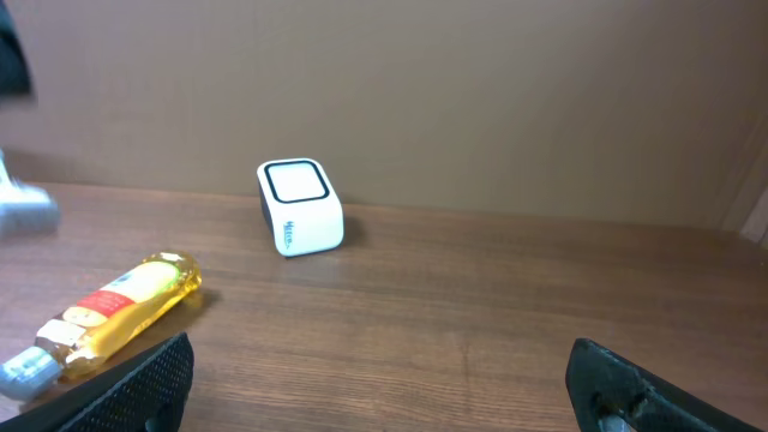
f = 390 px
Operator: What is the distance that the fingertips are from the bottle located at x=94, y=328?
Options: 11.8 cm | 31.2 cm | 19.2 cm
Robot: 31.2 cm
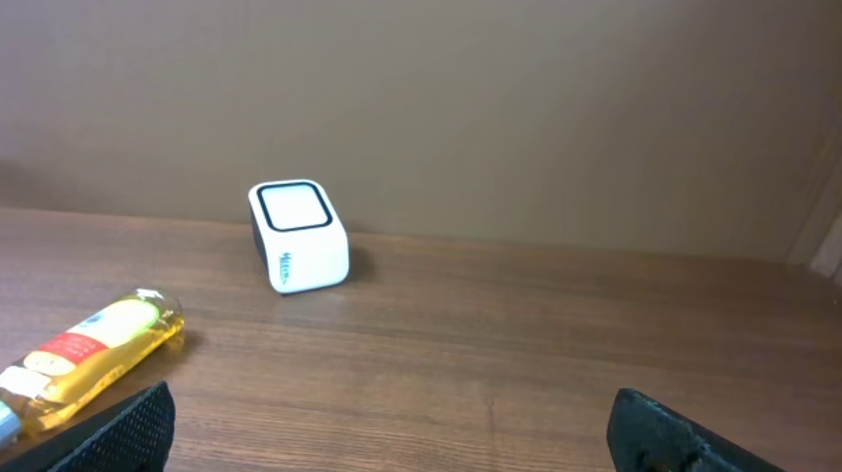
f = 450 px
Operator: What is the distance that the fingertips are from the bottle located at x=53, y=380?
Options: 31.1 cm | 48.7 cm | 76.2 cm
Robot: 31.1 cm
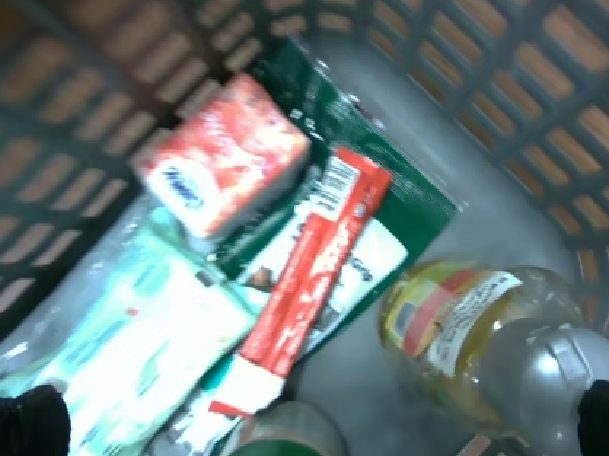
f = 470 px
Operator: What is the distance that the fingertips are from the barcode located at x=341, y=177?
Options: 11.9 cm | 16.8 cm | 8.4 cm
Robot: 16.8 cm
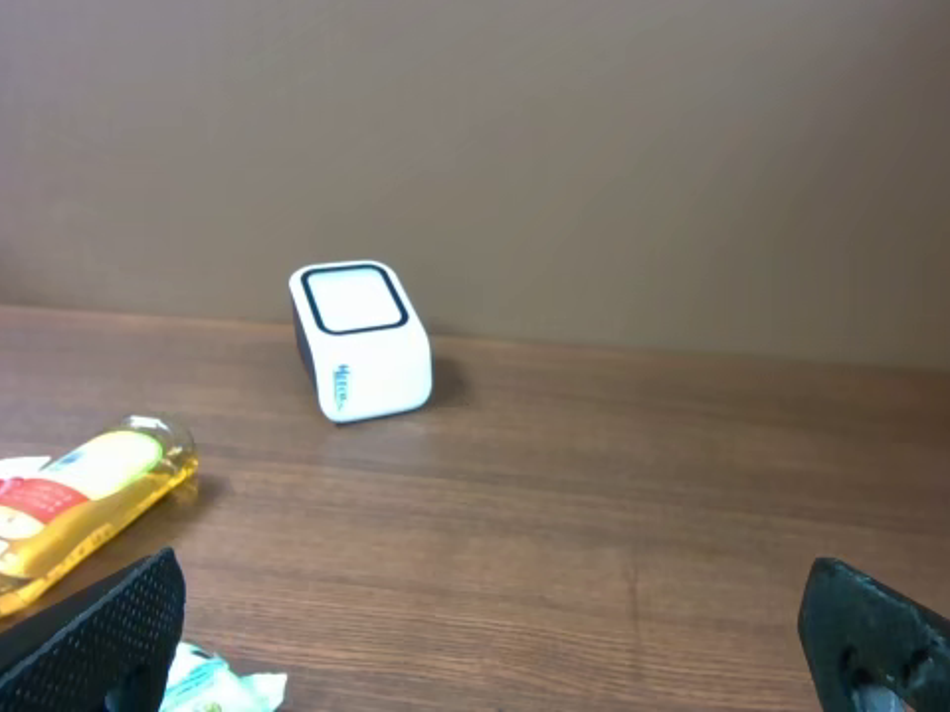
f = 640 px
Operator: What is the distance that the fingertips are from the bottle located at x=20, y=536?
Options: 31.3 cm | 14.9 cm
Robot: 31.3 cm
